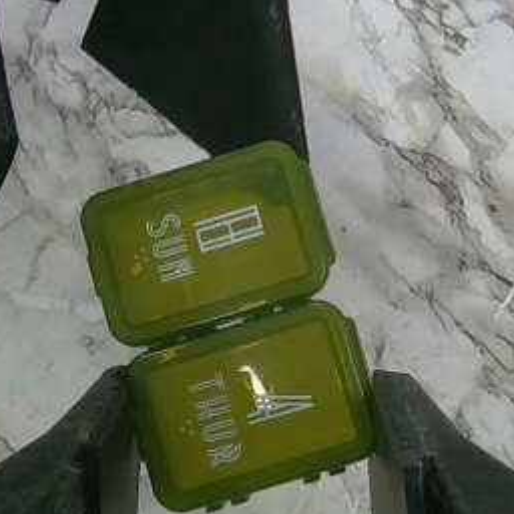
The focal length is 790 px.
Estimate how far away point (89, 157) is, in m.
0.34
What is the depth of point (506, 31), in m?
0.36
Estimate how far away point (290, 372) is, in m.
0.13
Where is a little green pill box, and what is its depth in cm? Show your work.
Pixel: (221, 237)
Edges: (95, 278), (320, 208)
Apparent span = √((320 − 95)² + (278 − 208)²) = 236 px
Physical span ≈ 4.1 cm
Distance from the camera = focal length × physical span / apparent span = 790 × 4.1 / 236 = 13.7 cm
